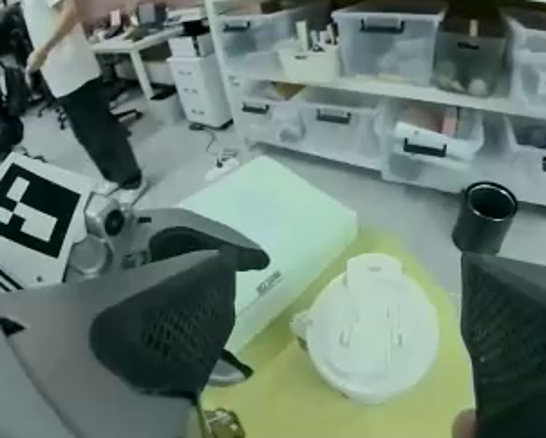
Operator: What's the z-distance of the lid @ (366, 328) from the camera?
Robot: 17.4cm.
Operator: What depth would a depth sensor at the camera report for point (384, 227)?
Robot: 126.2cm.
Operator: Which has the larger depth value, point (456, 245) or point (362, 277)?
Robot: Point (456, 245).
